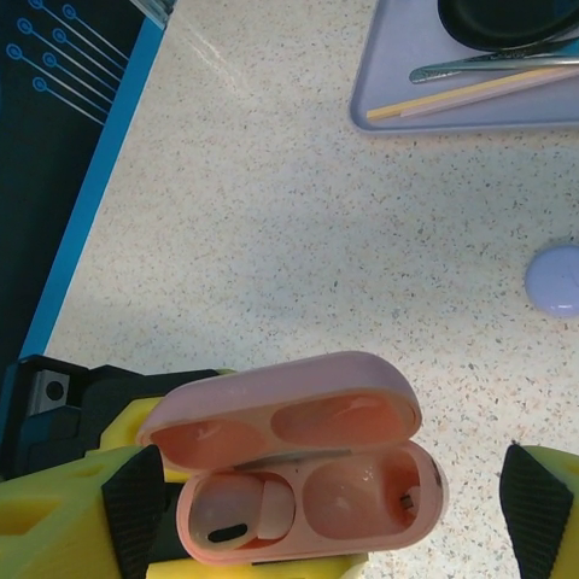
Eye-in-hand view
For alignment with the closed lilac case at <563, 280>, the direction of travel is right.
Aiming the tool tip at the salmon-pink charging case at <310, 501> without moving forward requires 0 centimeters to the left and 1 centimeter down.
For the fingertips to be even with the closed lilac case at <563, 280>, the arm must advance 21 centimeters.
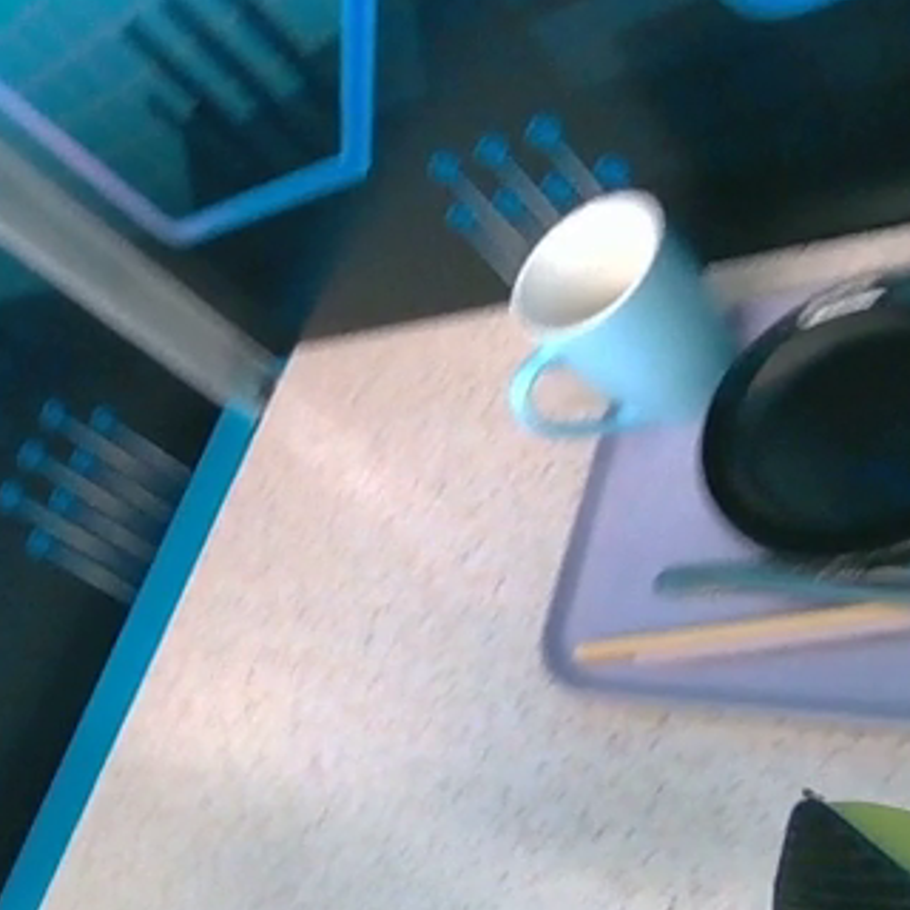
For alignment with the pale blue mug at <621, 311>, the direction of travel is right.
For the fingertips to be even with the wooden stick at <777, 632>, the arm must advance 32 centimeters.
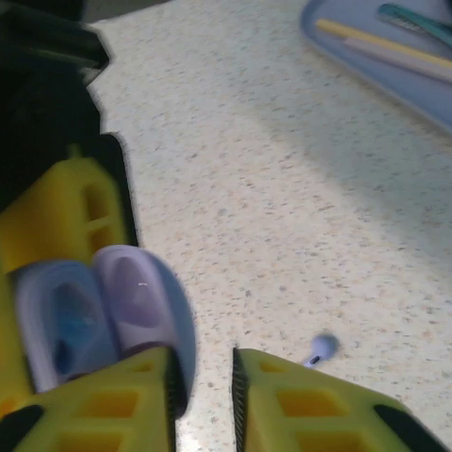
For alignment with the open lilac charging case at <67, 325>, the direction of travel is left.
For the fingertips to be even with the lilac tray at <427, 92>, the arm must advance 23 centimeters.
